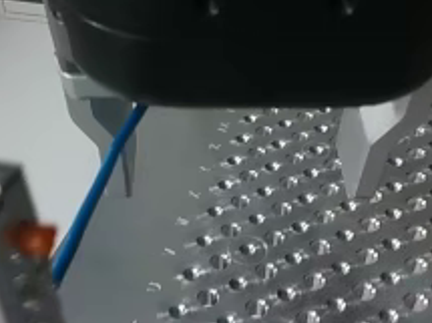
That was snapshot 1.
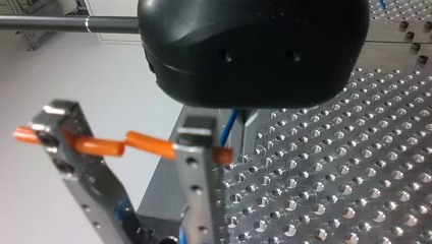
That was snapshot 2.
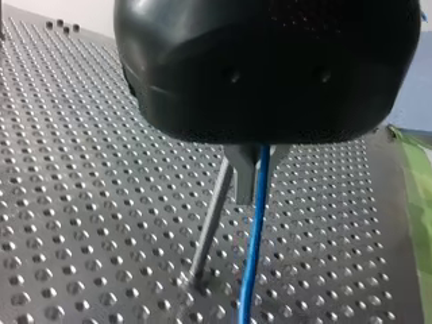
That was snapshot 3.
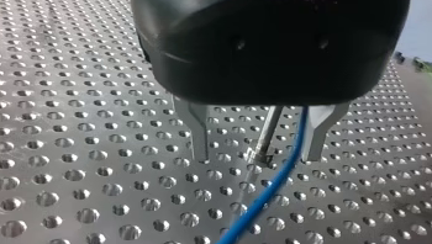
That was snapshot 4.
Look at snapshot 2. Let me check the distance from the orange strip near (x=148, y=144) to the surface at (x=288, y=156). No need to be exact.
about 9 inches

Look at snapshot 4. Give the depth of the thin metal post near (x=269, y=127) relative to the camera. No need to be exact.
about 9 inches

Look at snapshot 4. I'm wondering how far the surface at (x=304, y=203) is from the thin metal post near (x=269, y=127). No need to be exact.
about 2 inches

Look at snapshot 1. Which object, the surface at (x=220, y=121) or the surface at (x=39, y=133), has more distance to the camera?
the surface at (x=39, y=133)

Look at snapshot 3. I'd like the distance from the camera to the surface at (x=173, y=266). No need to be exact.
about 10 inches

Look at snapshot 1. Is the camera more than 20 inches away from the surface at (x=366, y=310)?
no

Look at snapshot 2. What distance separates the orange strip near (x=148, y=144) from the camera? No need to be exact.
about 2 inches

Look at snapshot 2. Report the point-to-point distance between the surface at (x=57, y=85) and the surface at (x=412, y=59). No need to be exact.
about 67 inches

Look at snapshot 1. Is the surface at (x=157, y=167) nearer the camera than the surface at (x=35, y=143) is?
yes

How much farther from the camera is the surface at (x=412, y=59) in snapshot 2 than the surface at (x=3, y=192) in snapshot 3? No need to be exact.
3 inches

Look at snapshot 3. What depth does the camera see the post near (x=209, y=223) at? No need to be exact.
about 9 inches

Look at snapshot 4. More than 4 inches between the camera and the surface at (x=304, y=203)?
yes

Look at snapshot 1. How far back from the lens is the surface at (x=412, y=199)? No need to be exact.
about 12 inches

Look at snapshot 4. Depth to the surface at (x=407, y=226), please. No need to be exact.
about 8 inches

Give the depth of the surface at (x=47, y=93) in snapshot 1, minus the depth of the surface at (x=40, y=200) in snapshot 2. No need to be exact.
20 inches

